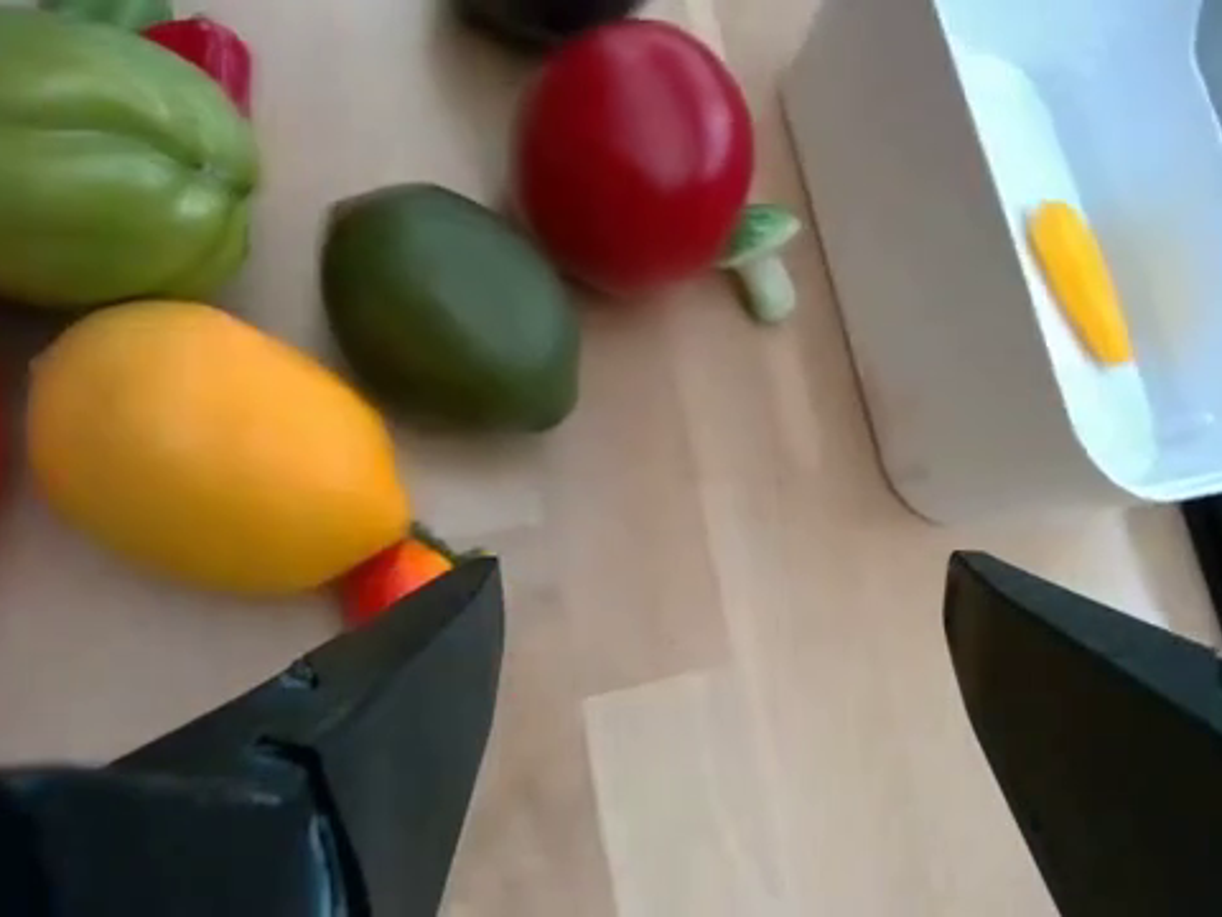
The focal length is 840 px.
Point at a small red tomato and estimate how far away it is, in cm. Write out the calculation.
Position in the image: (635, 123)
Endpoints: (526, 102), (740, 209)
Apparent size = √((740 − 526)² + (209 − 102)²) = 239 px
Real size ≈ 6.3 cm
Distance = focal length × real size / apparent size = 840 × 6.3 / 239 = 22.1 cm
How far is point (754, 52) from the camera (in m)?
0.301
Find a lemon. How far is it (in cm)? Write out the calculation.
Position in the image: (212, 459)
Endpoints: (34, 365), (389, 542)
Apparent size = √((389 − 34)² + (542 − 365)²) = 397 px
Real size ≈ 7.7 cm
Distance = focal length × real size / apparent size = 840 × 7.7 / 397 = 16.3 cm
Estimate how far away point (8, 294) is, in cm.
17.0
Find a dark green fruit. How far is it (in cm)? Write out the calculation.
Position in the image: (444, 291)
Endpoints: (327, 306), (568, 306)
Apparent size = 568 − 327 = 241 px
Real size ≈ 5.8 cm
Distance = focal length × real size / apparent size = 840 × 5.8 / 241 = 20.2 cm
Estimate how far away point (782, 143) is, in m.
0.295
